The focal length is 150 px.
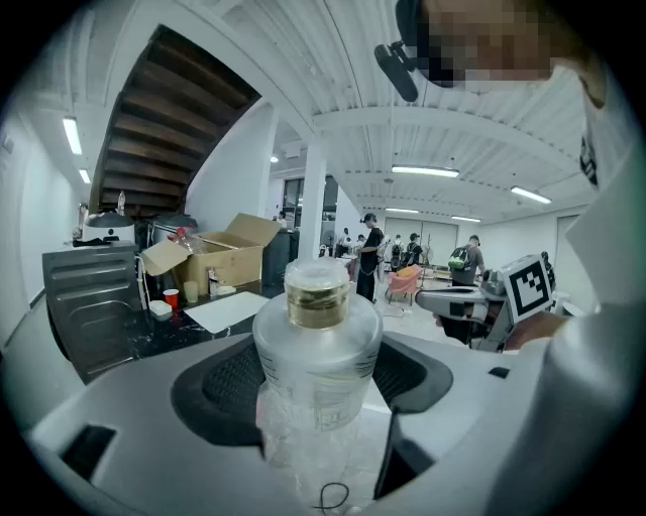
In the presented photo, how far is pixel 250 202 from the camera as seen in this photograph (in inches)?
54.73

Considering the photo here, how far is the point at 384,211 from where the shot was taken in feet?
18.597

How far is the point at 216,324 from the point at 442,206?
20.906 ft

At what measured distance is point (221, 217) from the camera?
1.581m

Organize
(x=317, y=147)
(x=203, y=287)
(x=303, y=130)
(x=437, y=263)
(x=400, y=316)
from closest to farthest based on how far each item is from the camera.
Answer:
(x=203, y=287) → (x=303, y=130) → (x=317, y=147) → (x=400, y=316) → (x=437, y=263)

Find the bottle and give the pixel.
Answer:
[317, 347]

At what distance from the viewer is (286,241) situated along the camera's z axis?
1995 mm

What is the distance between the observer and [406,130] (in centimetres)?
166.6

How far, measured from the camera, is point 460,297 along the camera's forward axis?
0.158 meters

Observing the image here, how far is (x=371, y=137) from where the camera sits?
2.015 m

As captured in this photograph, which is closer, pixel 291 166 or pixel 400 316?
pixel 400 316

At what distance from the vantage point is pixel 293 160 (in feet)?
21.549

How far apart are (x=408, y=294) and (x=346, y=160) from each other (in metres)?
3.635

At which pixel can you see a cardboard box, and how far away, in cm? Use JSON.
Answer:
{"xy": [218, 261], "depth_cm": 82.6}

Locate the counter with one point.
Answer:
(140,339)

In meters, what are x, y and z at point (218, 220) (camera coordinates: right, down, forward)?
(-1.241, -0.444, 1.606)

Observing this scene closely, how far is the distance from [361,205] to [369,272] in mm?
3689

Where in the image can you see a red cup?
(171, 297)

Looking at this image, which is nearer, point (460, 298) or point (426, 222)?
point (460, 298)

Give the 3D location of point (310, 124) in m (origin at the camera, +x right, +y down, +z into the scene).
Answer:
(-0.142, -1.686, 1.568)

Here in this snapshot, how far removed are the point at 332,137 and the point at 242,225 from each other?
2.083 meters
